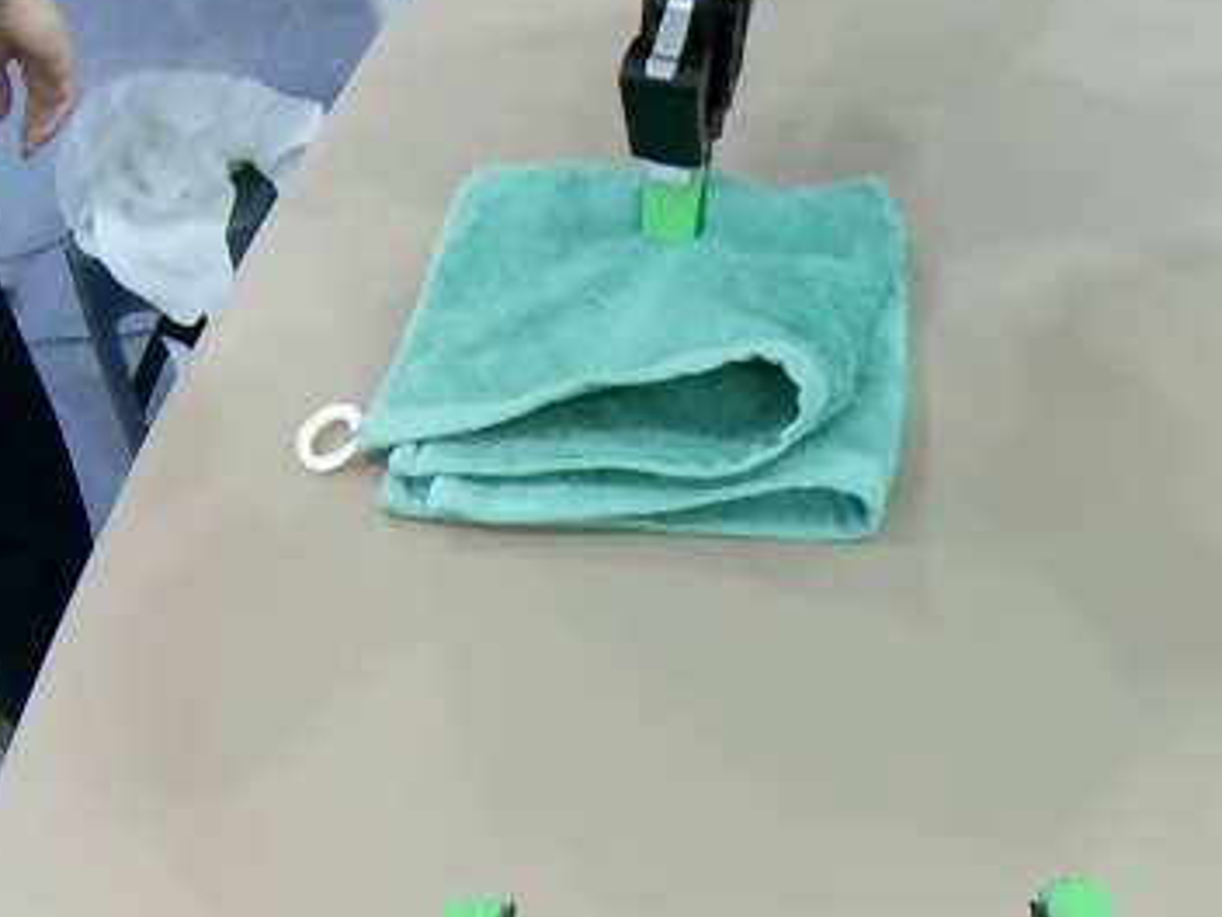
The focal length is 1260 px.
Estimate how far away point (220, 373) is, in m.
0.477
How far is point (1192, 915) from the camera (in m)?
0.346
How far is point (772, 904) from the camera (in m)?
0.351
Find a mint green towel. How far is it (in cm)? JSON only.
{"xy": [595, 376], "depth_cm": 43.5}
